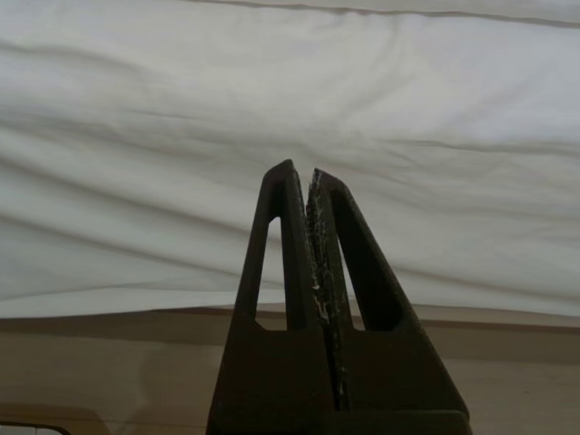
Estimate the true distance between pixel [482, 300] and pixel [494, 248]. Give it in millimetres.
78 mm

Camera-to-pixel [7, 132] range? Give it in millimetres.
369 mm

Estimate depth: pixel [482, 300]. Give it in millimetres.
475 mm

